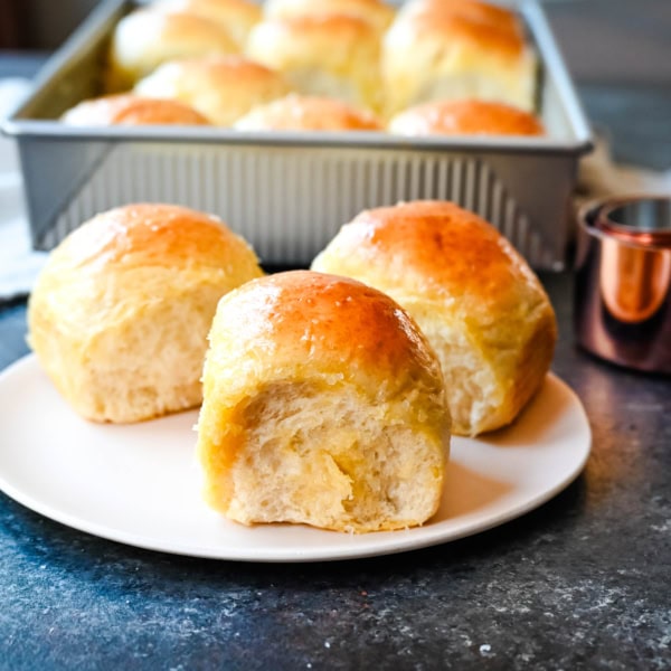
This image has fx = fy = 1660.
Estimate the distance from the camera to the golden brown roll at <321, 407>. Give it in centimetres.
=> 43.1
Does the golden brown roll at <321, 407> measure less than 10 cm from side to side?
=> Yep
